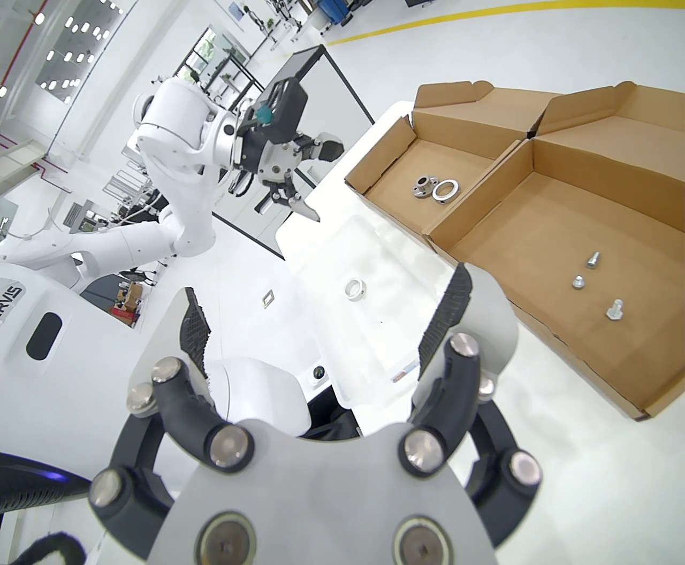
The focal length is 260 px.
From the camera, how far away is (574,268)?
31.3cm

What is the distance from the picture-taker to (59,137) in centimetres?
458.5

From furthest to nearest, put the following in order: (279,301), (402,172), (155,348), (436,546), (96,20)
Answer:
(96,20) → (279,301) → (402,172) → (155,348) → (436,546)

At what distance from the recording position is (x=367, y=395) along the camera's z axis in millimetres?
426

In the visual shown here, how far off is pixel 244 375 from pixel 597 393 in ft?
1.697

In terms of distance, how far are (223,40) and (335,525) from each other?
6800mm

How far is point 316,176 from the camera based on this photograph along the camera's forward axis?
3.624 ft

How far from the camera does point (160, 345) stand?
0.295 feet

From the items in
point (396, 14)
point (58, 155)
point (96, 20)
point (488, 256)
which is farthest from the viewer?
point (58, 155)

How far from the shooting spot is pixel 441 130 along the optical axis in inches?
21.47

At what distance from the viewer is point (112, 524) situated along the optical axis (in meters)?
0.050

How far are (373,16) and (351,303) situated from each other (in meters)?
4.687

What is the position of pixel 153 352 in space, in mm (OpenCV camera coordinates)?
(-60, 27, 88)

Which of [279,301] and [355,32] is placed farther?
[355,32]

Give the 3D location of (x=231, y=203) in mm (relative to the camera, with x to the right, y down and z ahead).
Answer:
(-394, -285, 1046)

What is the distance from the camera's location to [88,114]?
15.041 feet

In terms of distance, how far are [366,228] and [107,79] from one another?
6620 mm

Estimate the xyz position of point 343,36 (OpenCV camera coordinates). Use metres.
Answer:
(0.253, -3.727, 3.827)

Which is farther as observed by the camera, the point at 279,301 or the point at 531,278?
the point at 279,301

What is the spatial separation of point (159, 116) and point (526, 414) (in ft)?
1.921

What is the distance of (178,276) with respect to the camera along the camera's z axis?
13.746ft

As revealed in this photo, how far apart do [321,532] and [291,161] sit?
396 millimetres
